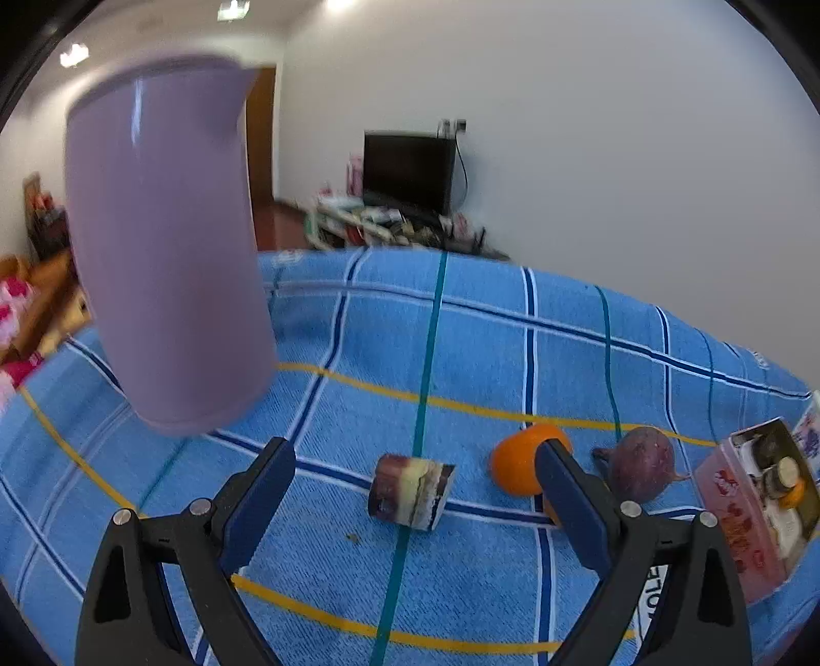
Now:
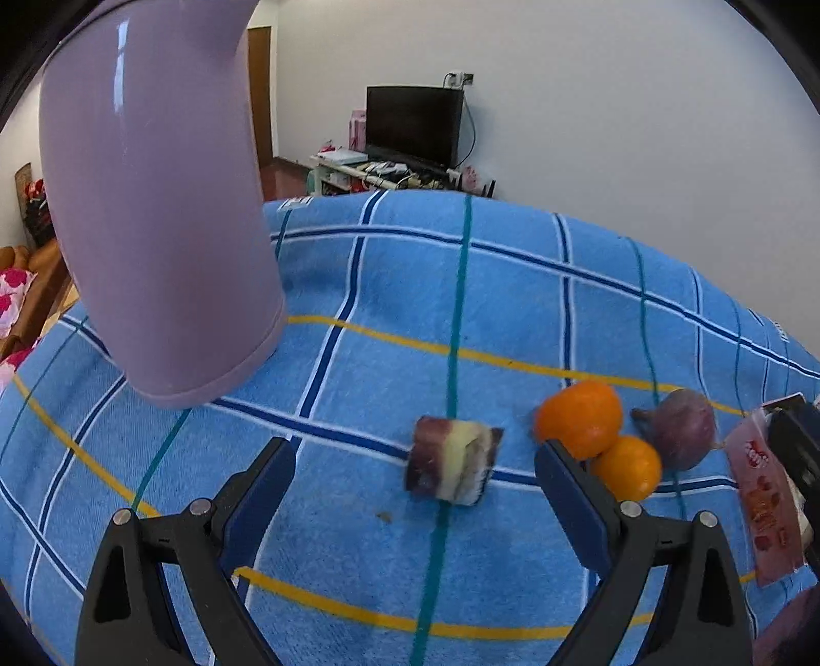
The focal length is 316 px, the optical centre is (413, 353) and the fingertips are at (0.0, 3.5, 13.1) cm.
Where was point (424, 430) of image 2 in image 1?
[385, 465]
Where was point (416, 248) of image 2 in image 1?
[393, 305]
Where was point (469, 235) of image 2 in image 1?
[441, 294]
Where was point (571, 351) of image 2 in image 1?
[533, 397]
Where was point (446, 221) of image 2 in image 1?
[422, 279]
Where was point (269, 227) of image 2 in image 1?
[264, 277]
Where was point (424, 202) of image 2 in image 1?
[403, 261]
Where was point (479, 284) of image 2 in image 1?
[449, 338]
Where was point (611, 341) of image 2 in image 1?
[574, 386]
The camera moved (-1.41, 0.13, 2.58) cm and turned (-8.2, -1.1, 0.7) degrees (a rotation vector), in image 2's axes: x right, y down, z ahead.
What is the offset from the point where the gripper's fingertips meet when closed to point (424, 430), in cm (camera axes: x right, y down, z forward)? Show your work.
Same point in image 1: (385, 465)
Lens distortion: small
Corrected for the turn = (385, 465) rotated by (8.2, 1.1, -0.7) degrees = (393, 416)
Shift in x = 393 − 424 = -31 px
Pixels from centre = 393 − 413 = -20 px
Depth = (focal length × move right − pixels from centre × move ahead) / shift = (316 × (-1.41) − (-20) × 2.58) / (-31) = (-445.56 − (-51.6)) / (-31) = -393.96 / (-31) = 12.7 cm
Right of the camera = (x − centre x) × depth / focal length = (424 − 413) × 12.7 / 316 = 0.4 cm
Down from the camera = (y − centre y) × depth / focal length = (430 − 353) × 12.7 / 316 = 3.1 cm
From the fingertips = (right, down, depth) − fingertips = (0.4, 3.1, 12.7) − (0.0, 3.5, 13.1) = (0.4, -0.4, -0.4) cm
Is that point where the fingertips would close? yes
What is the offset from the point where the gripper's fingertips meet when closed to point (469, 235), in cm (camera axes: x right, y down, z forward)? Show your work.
Same point in image 1: (441, 294)
Lens distortion: too large to triangulate
Depth ≈ 21.6 cm
Right of the camera ≈ 4.1 cm
Down from the camera ≈ -8.5 cm
From the fingertips = (right, down, depth) − fingertips = (4.1, -8.5, 21.6) − (0.0, 3.5, 13.1) = (4.1, -12.0, 8.5) cm
Is that point where the fingertips would close? no
